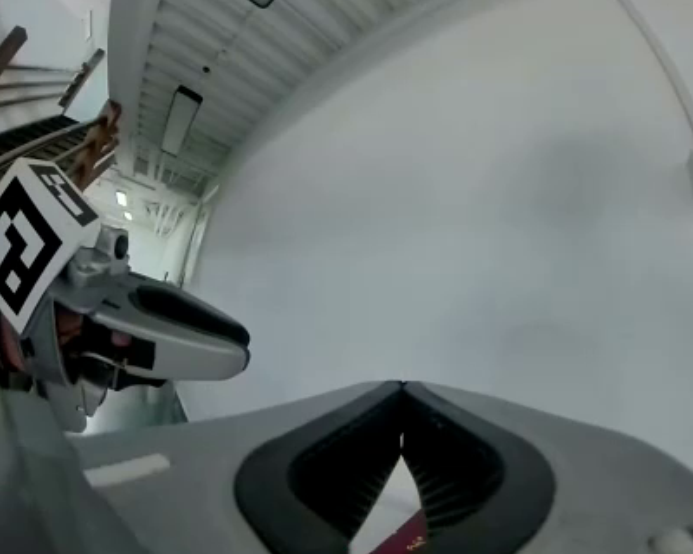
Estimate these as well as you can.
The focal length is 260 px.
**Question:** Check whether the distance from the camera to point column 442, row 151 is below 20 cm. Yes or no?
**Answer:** no

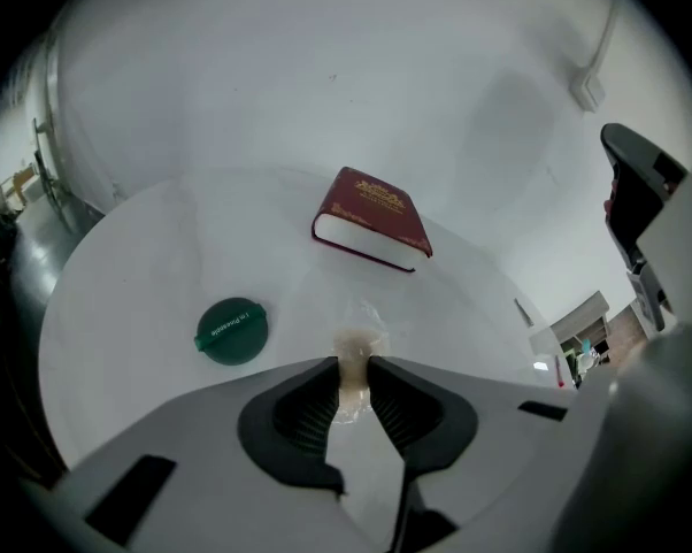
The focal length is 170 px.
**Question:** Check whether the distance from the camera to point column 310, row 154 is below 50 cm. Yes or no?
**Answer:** yes

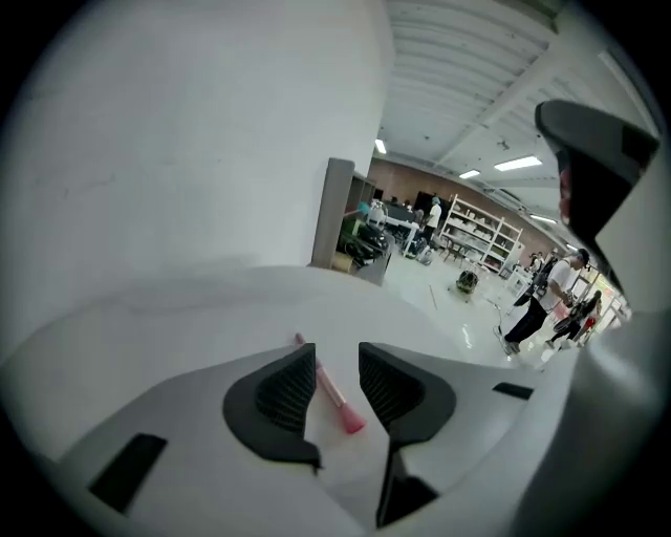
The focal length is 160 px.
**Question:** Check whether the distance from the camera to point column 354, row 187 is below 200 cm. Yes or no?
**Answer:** yes

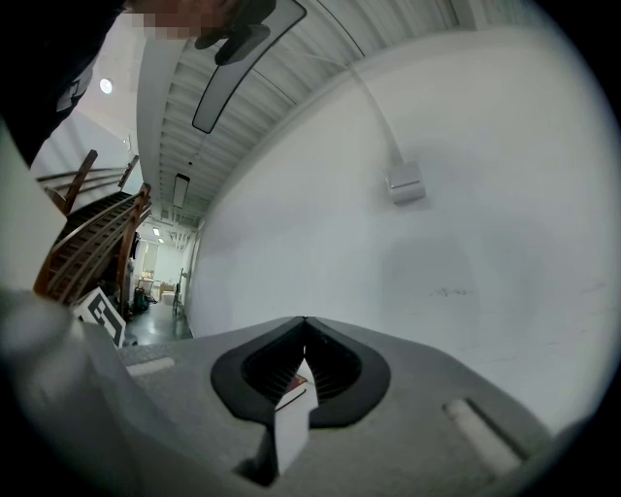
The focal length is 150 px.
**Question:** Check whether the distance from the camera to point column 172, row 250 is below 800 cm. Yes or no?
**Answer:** yes

